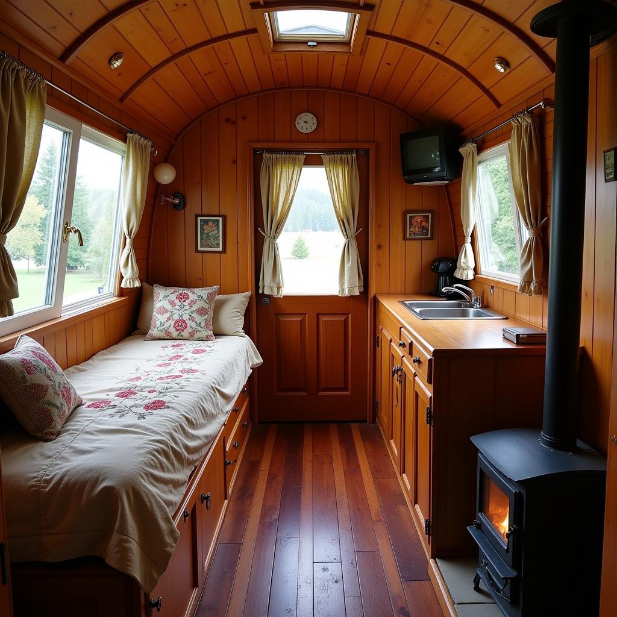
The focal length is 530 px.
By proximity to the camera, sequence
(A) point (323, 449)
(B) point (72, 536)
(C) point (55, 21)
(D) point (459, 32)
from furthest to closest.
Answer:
(A) point (323, 449) > (D) point (459, 32) > (C) point (55, 21) > (B) point (72, 536)

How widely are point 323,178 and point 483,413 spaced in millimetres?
2528

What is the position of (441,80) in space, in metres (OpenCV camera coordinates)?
(0.84, -1.44, 3.35)

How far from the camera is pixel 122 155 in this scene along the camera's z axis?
348 cm

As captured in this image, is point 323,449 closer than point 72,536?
No

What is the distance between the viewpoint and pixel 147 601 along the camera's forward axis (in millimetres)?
1595

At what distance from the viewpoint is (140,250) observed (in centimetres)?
402

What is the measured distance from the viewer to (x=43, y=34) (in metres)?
2.25

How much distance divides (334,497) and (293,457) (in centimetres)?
66

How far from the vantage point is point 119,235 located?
11.7 feet

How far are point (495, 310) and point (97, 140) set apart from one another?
8.74 ft

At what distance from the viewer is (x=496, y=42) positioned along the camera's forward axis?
2.59 m

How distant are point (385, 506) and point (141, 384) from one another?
1556 millimetres

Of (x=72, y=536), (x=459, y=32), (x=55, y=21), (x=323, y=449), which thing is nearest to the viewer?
(x=72, y=536)

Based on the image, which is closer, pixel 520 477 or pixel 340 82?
pixel 520 477

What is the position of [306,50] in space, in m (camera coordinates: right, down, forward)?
(-0.01, -1.58, 3.24)

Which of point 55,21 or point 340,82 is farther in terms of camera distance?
point 340,82

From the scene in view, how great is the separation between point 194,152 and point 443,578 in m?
3.39

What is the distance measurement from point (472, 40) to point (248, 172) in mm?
1987

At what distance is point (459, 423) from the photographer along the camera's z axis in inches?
93.0

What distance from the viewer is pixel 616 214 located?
1.97m

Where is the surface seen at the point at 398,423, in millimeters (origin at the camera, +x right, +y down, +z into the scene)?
(556, 712, 3273)

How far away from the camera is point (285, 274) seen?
172 inches
